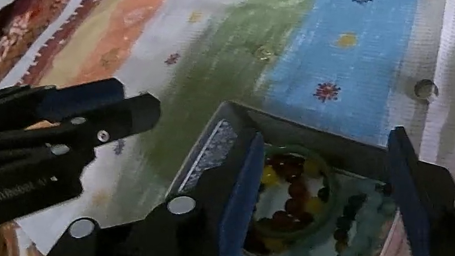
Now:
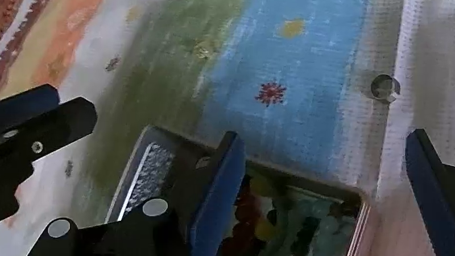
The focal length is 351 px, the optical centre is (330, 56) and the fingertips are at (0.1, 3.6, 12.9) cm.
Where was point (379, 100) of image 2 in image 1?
[420, 100]
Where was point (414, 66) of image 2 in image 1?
[450, 75]
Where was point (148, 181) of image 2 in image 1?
[214, 153]
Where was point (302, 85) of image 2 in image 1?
[354, 86]
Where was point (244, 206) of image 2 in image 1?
[297, 183]
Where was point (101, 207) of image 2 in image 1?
[152, 185]
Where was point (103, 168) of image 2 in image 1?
[157, 148]
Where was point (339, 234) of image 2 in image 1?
[381, 209]
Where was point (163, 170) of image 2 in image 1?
[227, 146]
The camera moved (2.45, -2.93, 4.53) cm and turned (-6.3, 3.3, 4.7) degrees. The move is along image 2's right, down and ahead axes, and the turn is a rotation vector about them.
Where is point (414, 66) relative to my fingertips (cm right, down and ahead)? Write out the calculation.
Match in image 1: (450, 75)
Lens distortion: small
With the camera's turn undone = (450, 75) rotated by (6.3, -3.3, -4.7) degrees = (428, 27)
Parallax in y = 27 - 66 = -39 px
Pixels from centre = 27 - 56 = -29 px
Depth = (focal length * move down - pixels from centre * move ahead) / parallax = (351 * (-2.93) - (-29) * 4.53) / (-39) = (-1028.43 - (-131.37)) / (-39) = -897.06 / (-39) = 23.0 cm
Right of the camera = (x - centre x) * depth / focal length = (414 - 330) * 23.0 / 351 = 5.5 cm
Down from the camera = (y - centre y) * depth / focal length = (66 - 56) * 23.0 / 351 = 0.7 cm
Offset = (right, down, depth) - fingertips = (5.5, 0.7, 23.0) - (0.1, 3.6, 12.9) = (5.4, -2.9, 10.1) cm
Between the fingers? no
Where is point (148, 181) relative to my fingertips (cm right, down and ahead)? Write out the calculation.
Match in image 1: (214, 153)
Lens distortion: too large to triangulate
Estimated depth ~ 19.2 cm
Right of the camera ~ -11.6 cm
Down from the camera ~ 8.0 cm
Offset = (right, down, depth) - fingertips = (-11.6, 8.0, 19.2) - (0.1, 3.6, 12.9) = (-11.7, 4.4, 6.3) cm
Between the fingers? no
